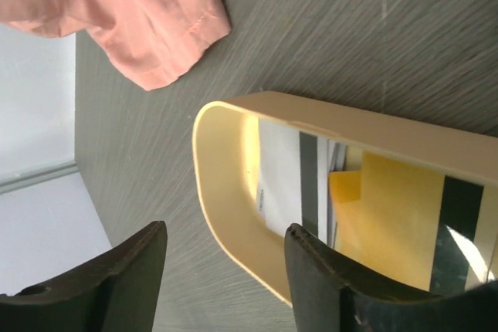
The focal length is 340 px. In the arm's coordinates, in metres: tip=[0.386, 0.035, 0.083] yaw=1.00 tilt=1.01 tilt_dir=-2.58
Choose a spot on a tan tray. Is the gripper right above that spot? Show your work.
Tan tray: pixel (492, 161)
Where the gripper would land: (318, 191)
Error right in the picture ≈ 0.074 m
Error up in the picture ≈ 0.048 m
Picture right, in the arm's axes = (cos(yaw), sin(yaw)) = (cos(1.00), sin(1.00)) = (0.540, 0.841)
Picture up, in the arm's axes = (-sin(yaw), cos(yaw)) = (-0.841, 0.540)
Move = error right * picture right + error up * picture up = 0.074 * (0.540, 0.841) + 0.048 * (-0.841, 0.540) = (0.000, 0.088) m
Goal = tip + move = (0.386, 0.035) + (0.000, 0.088) = (0.386, 0.123) m
Distance to move = sqrt(0.000^2 + 0.088^2) = 0.088 m
Lined up (within 0.02 m)? 0.088 >= 0.02, so no
